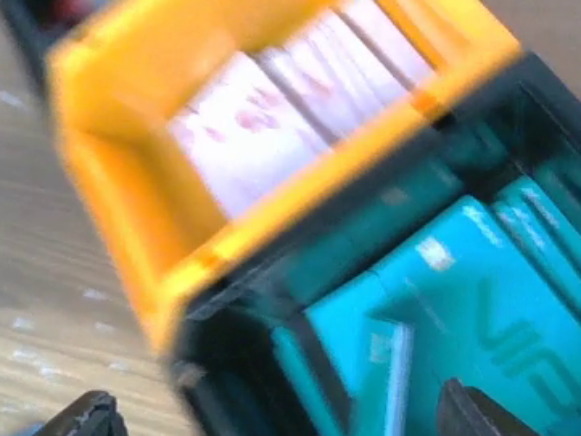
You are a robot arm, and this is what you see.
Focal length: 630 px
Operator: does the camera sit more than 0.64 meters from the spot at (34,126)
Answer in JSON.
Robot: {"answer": false}
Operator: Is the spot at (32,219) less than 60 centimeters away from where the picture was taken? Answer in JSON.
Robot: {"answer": true}
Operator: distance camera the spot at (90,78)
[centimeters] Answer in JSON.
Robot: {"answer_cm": 26.5}
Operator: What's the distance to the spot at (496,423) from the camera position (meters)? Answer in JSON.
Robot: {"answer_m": 0.079}
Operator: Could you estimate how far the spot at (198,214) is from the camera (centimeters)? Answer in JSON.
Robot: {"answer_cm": 30.3}
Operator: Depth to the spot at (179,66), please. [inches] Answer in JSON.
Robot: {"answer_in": 11.4}
